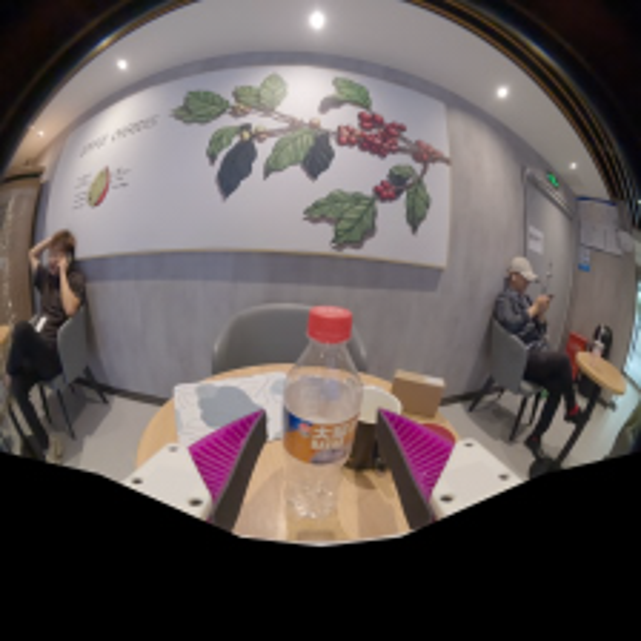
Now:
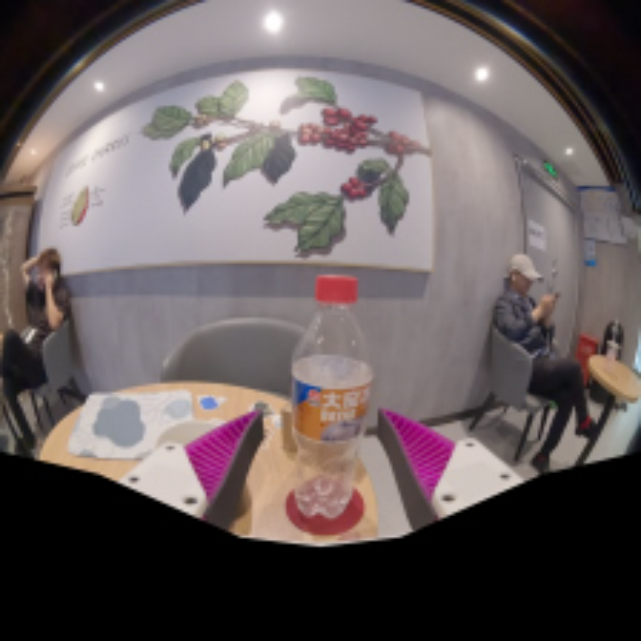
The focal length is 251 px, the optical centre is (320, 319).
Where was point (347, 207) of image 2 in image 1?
[378, 207]
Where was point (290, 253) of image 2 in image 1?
[327, 245]
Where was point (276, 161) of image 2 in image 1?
[316, 159]
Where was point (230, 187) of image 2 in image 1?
[270, 179]
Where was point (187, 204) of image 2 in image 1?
[226, 192]
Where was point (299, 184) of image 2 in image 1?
[336, 182]
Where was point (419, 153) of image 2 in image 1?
[441, 161]
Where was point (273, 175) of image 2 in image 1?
[313, 172]
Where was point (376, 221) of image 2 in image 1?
[402, 222]
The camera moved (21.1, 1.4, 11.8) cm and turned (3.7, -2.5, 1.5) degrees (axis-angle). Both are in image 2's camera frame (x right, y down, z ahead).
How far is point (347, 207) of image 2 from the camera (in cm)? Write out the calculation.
Match in image 1: (378, 207)
Lens distortion: too large to triangulate
Estimated depth: about 108.8 cm
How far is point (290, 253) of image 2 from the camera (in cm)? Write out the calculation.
Match in image 1: (327, 245)
Lens distortion: small
With the camera's turn undone = (327, 245) rotated by (-3.7, 2.5, -1.5) degrees = (336, 262)
Disparity in x = 336 - 290 = 46 px
Pixels from centre = 336 - 320 = 16 px
Depth = (focal length * move right - pixels from centre * move ahead) / disparity = (251 * 21.1 - 16 * 11.8) / 46 = (5296.1 - 188.8) / 46 = 5107.3 / 46 = 111.0 cm
